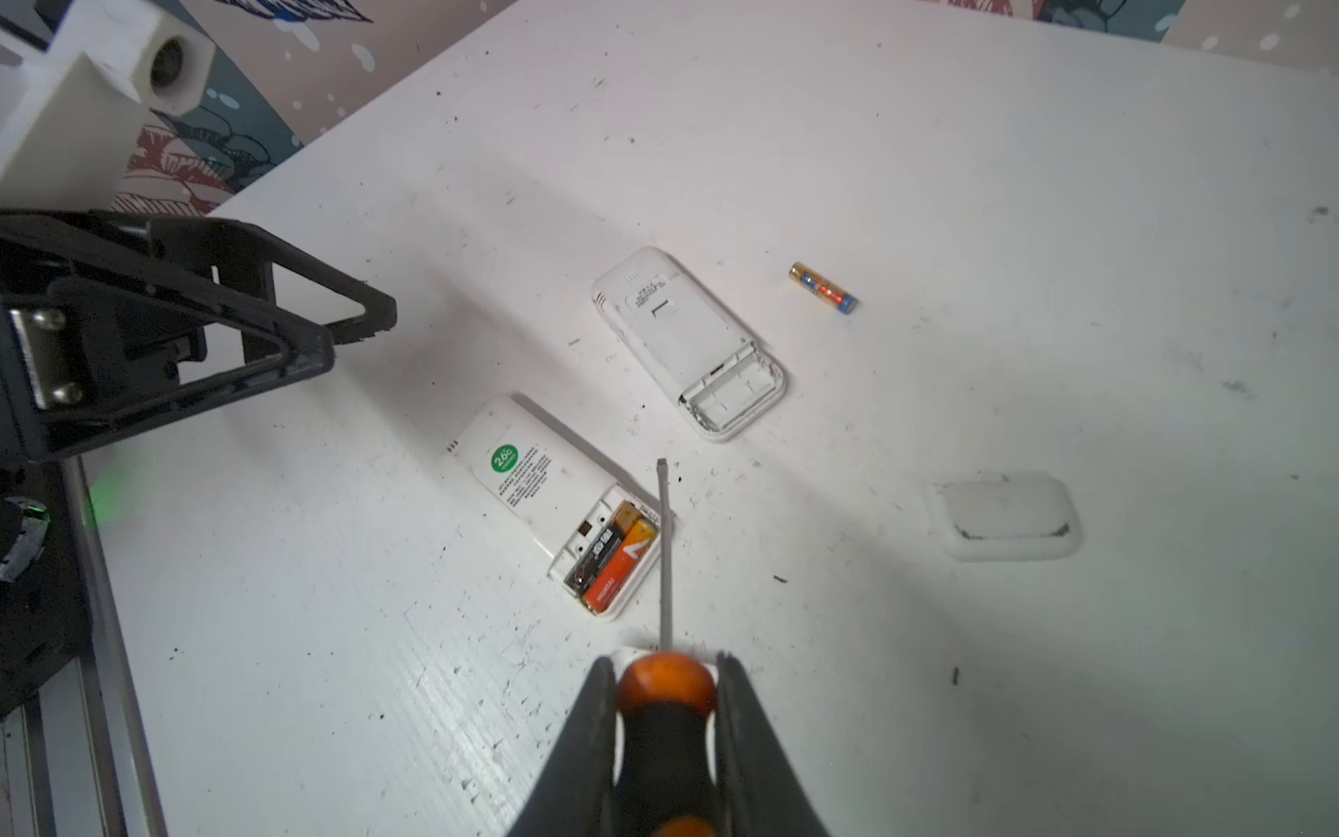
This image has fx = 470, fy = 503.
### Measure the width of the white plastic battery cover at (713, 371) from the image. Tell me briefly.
Around 5.4 cm across.

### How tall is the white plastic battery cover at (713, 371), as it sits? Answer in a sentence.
It's 1.7 cm tall.

